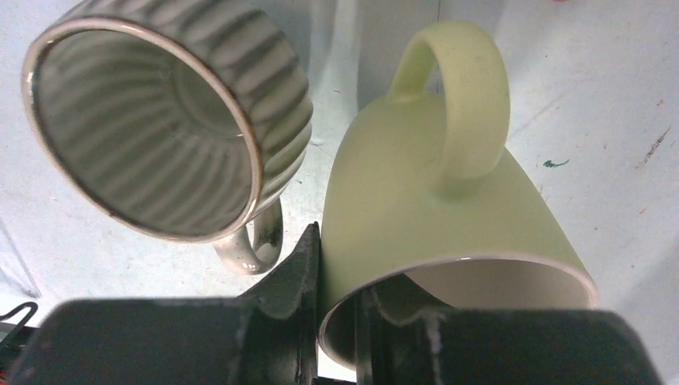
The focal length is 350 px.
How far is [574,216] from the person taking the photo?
8.02 inches

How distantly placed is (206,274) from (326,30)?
202 mm

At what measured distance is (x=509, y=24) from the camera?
15.4 centimetres

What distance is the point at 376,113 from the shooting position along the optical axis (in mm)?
132

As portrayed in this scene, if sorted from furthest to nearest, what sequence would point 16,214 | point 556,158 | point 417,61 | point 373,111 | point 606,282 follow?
point 16,214, point 606,282, point 556,158, point 373,111, point 417,61

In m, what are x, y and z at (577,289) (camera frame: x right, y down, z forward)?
(0.064, 0.027, 0.094)

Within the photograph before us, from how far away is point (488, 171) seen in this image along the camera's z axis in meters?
0.076

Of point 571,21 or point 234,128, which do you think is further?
point 234,128

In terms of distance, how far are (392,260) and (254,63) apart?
0.266 feet

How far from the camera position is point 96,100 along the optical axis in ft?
0.455

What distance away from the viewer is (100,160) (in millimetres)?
142

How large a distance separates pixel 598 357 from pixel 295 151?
0.399 feet

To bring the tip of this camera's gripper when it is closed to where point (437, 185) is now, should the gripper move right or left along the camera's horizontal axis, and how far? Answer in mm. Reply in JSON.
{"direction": "right", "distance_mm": 25}

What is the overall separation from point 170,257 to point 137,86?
0.148 meters

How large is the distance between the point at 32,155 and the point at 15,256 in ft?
0.388

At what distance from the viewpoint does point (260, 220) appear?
0.174m

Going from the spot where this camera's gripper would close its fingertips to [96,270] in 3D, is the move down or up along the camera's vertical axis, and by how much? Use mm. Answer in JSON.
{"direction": "down", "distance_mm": 47}

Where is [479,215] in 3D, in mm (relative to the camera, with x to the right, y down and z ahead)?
(32, 5, 82)

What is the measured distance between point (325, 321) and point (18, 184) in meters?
0.269

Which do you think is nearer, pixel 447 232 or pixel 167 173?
pixel 447 232

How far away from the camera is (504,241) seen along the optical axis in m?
0.078

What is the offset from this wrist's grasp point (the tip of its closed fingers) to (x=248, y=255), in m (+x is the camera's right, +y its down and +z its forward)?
(-0.041, 0.012, 0.008)

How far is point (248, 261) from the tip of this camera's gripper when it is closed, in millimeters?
45

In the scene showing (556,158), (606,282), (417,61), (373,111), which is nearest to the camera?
(417,61)

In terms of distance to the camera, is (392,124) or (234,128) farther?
(234,128)

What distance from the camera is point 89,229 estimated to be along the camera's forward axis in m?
0.257

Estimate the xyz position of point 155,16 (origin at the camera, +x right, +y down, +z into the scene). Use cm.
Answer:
(-5.5, -5.2, 10.1)
